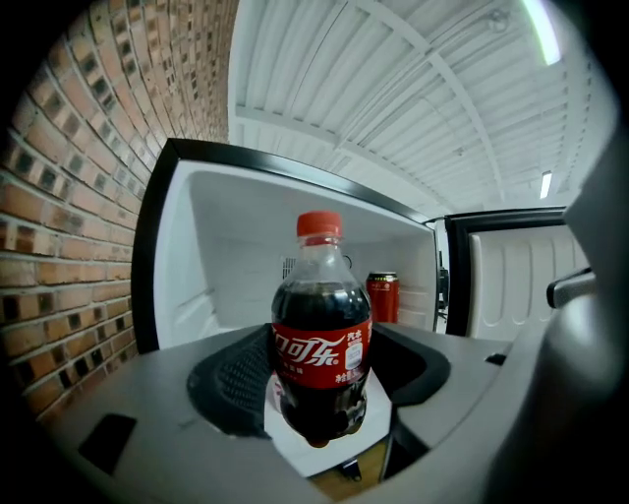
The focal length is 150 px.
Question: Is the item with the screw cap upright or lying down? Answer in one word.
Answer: Upright

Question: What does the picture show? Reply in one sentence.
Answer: A wide-angle view from a gripper shows a cola bottle with a red cap in front of an open fridge-like compartment that has a red can in it.

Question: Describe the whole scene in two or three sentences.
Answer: A plastic bottle of dark cola with a red cap and red label stands upright close to the camera, between the dark pads of a gripper. Behind it is an open white compartment with a dark frame, like a fridge or freezer, with a red can inside. A brick wall is on the left, and a white ribbed ceiling with bright strip lights is overhead.

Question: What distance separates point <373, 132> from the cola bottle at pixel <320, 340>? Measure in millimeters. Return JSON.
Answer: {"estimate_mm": 2219}

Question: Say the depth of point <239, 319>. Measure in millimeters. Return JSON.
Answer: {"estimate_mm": 257}

